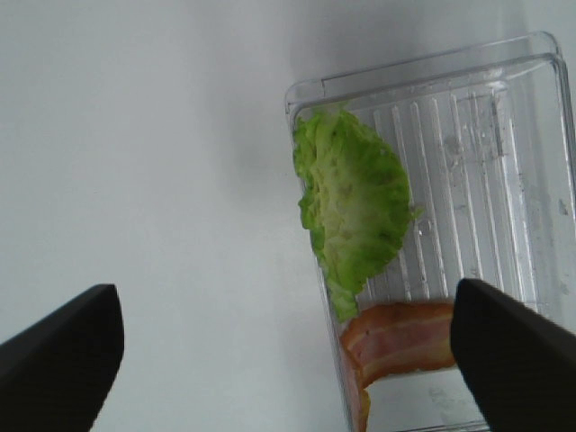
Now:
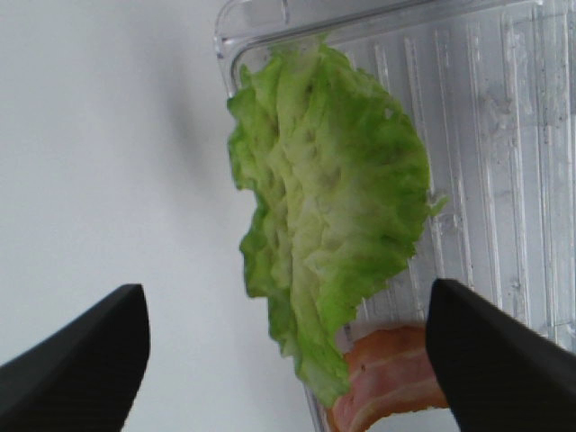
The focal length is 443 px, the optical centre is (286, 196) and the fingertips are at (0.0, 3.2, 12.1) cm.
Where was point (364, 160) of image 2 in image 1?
[367, 181]
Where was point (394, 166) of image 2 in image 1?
[386, 185]
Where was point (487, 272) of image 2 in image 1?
[453, 262]
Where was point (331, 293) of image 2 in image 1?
[345, 270]
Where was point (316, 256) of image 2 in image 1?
[336, 240]
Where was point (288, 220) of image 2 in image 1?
[320, 211]
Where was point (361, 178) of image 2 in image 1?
[365, 193]
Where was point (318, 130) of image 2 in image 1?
[338, 159]
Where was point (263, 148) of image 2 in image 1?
[308, 161]
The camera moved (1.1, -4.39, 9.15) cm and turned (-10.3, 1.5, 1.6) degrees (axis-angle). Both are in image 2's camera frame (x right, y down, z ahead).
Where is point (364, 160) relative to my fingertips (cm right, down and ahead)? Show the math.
In image 1: (367, 181)
Lens distortion: small
With the camera's turn undone = (367, 181) rotated by (10.3, -1.5, -1.6) degrees = (355, 98)
Parallax in y = 98 − 160 = -62 px
Pixels from centre = 98 − 196 = -98 px
Depth = (focal length × move down − pixels from centre × move ahead) ÷ parallax = (443 × (-4.39) − (-98) × 9.15) ÷ (-62) = (-1944.77 − (-896.7)) ÷ (-62) = -1048.07 ÷ (-62) = 16.9 cm
Right of the camera = (x − centre x) × depth ÷ focal length = (364 − 286) × 16.9 ÷ 443 = 3.0 cm
Down from the camera = (y − centre y) × depth ÷ focal length = (160 − 196) × 16.9 ÷ 443 = -1.4 cm
From the fingertips = (right, down, depth) − fingertips = (3.0, -1.4, 16.9) − (0.0, 3.2, 12.1) = (3.0, -4.6, 4.8) cm
Would closing now pinch that exact spot? no
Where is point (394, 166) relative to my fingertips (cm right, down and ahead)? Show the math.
In image 1: (386, 185)
Lens distortion: small
With the camera's turn undone = (386, 185) rotated by (10.3, -1.5, -1.6) degrees = (374, 102)
Parallax in y = 102 − 166 = -64 px
Pixels from centre = 102 − 196 = -94 px
Depth = (focal length × move down − pixels from centre × move ahead) ÷ parallax = (443 × (-4.39) − (-94) × 9.15) ÷ (-64) = (-1944.77 − (-860.1)) ÷ (-64) = -1084.67 ÷ (-64) = 16.9 cm
Right of the camera = (x − centre x) × depth ÷ focal length = (394 − 286) × 16.9 ÷ 443 = 4.1 cm
Down from the camera = (y − centre y) × depth ÷ focal length = (166 − 196) × 16.9 ÷ 443 = -1.1 cm
From the fingertips = (right, down, depth) − fingertips = (4.1, -1.1, 16.9) − (0.0, 3.2, 12.1) = (4.1, -4.3, 4.8) cm
Would closing now pinch that exact spot? no
